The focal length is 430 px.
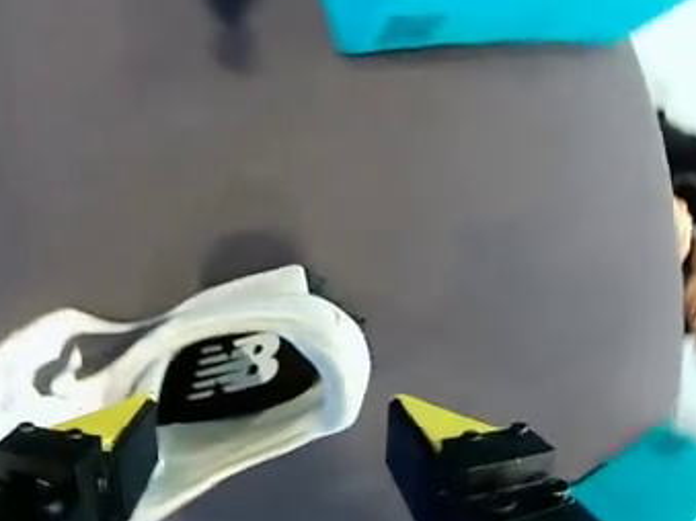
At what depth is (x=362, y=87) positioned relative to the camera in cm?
28.2

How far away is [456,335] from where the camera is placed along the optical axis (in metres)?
0.305

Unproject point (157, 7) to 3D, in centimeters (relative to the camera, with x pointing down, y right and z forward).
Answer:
(-18.1, -12.9, 24.6)

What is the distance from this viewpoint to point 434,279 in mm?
299

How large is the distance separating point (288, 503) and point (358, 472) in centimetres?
5.6

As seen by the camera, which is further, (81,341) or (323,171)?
(323,171)

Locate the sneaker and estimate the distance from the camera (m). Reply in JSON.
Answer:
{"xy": [206, 372], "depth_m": 0.227}

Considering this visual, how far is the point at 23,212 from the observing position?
0.230 m

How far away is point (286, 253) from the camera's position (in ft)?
0.899

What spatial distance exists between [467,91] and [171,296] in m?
0.256

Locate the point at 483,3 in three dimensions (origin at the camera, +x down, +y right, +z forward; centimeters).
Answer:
(-15.4, 8.9, 22.2)

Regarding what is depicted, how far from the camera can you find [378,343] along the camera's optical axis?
0.955ft

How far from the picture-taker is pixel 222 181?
0.263 meters

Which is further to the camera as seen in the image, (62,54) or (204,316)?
(62,54)

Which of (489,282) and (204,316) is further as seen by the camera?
(489,282)

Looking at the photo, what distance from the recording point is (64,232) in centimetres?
23.9

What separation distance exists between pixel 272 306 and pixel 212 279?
0.080 m

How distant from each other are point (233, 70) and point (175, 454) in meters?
0.239
